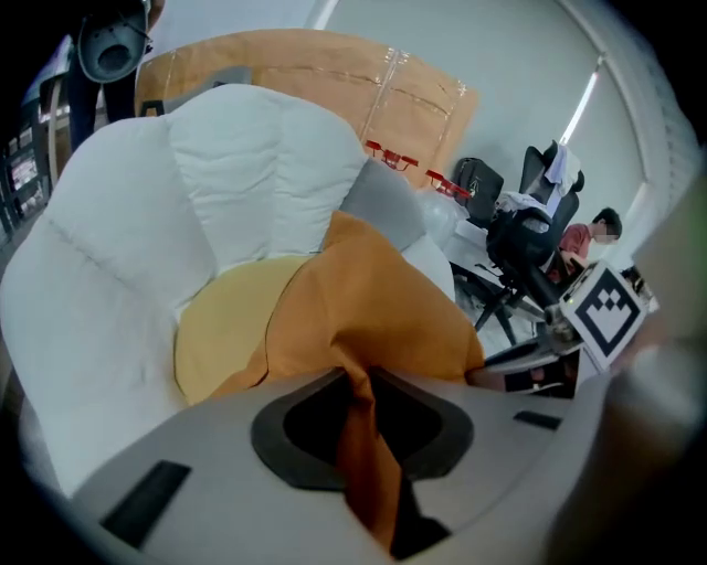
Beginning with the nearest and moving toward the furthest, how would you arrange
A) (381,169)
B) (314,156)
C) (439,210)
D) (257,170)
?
(257,170)
(314,156)
(381,169)
(439,210)

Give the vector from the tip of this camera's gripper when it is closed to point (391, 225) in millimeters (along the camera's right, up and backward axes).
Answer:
(87, 205, -306)

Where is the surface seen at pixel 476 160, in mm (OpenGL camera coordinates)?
(712, 726, -716)

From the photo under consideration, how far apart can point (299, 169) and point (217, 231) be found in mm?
211

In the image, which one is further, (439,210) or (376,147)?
(439,210)

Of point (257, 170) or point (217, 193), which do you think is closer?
point (217, 193)

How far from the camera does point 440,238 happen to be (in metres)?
0.643

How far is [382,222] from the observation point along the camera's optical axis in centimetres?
40.9

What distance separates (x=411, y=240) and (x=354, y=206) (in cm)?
17.8

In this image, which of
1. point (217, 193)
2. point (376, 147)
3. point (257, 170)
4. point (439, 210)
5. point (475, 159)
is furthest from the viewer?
point (475, 159)

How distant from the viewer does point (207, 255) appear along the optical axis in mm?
248

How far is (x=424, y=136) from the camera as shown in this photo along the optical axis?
57.0 centimetres

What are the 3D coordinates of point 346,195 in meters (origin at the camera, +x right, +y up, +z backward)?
(-0.022, 0.216, -0.380)

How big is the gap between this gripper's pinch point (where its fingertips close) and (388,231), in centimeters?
36.8

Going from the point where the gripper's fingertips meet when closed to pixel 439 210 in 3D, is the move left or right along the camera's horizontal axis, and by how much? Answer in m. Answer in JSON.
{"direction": "right", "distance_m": 0.319}

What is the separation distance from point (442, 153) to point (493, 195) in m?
0.482

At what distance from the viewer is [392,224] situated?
1.365 ft

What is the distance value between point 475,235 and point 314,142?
1.131 m

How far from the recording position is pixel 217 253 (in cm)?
27.0

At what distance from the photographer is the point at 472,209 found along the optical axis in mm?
834

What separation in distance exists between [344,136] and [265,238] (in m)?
0.313

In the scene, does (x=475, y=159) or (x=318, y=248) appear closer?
(x=318, y=248)

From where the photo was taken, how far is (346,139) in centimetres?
33.4

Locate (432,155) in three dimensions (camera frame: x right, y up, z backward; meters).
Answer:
(0.359, 0.601, -0.622)

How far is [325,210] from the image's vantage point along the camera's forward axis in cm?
37.5

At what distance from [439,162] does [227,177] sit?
33.26 inches
